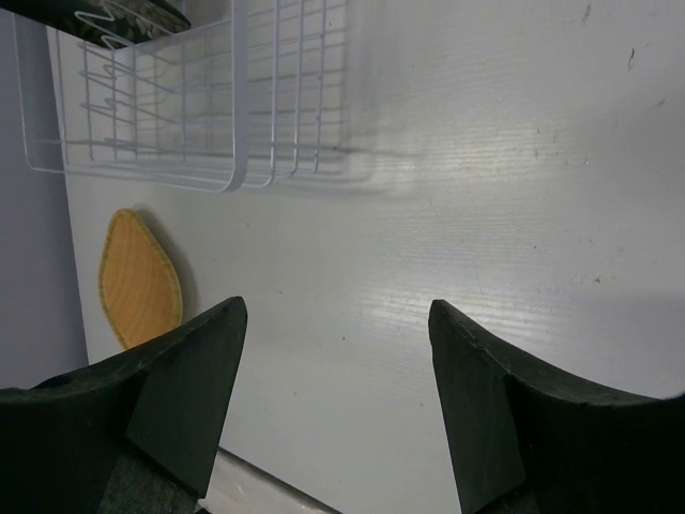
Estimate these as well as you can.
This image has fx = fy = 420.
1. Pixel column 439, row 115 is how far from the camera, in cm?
I'd say 29.3 cm.
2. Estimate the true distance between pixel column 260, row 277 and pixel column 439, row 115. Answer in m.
Somewhere around 0.242 m.
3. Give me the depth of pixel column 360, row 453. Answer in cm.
About 38.0 cm from the camera.
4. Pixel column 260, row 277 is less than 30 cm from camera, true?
no
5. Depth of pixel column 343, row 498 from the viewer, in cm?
It's roughly 40.1 cm from the lens.
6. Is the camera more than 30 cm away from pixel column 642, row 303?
no
